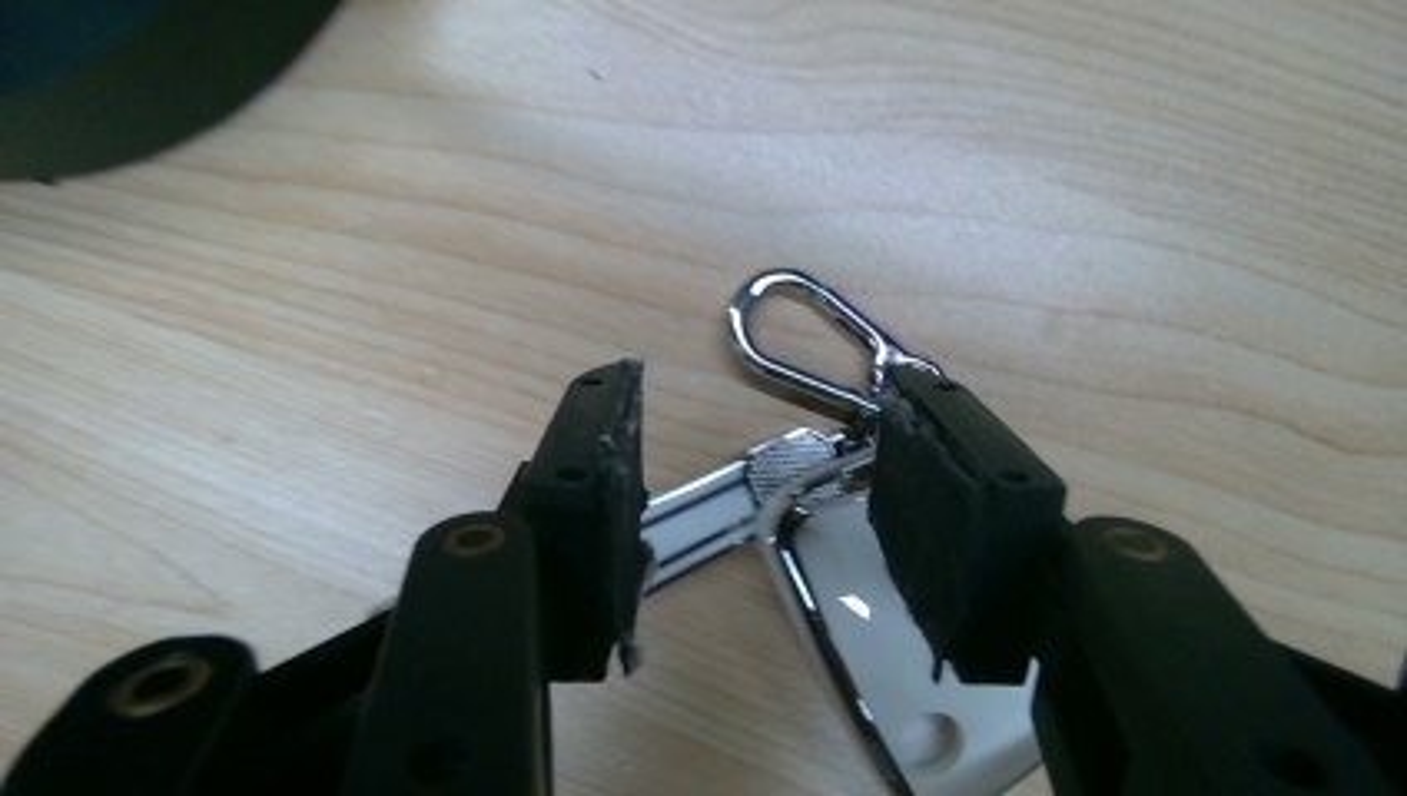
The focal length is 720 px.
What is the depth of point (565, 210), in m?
0.142
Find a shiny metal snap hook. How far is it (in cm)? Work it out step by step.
Pixel: (788, 283)
Opposite edges: (800, 389), (855, 311)
Span in the image = sqrt((855 - 800)**2 + (389 - 311)**2) = 95 px
Real span ~ 1.9 cm
Distance from the camera = focal length * real span / span in the image = 720 * 1.9 / 95 = 14.4 cm
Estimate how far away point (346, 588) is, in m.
0.141
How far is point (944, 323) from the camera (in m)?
0.143
